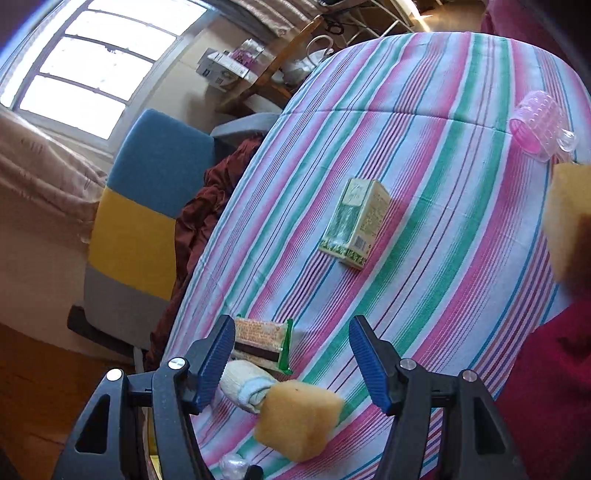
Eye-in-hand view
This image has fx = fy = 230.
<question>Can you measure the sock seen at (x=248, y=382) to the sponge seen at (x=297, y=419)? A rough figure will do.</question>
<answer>6 cm</answer>
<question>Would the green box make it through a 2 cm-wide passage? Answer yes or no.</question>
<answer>No</answer>
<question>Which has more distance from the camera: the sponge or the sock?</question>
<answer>The sock</answer>
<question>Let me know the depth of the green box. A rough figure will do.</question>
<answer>17 cm</answer>
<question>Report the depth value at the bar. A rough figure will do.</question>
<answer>22 cm</answer>
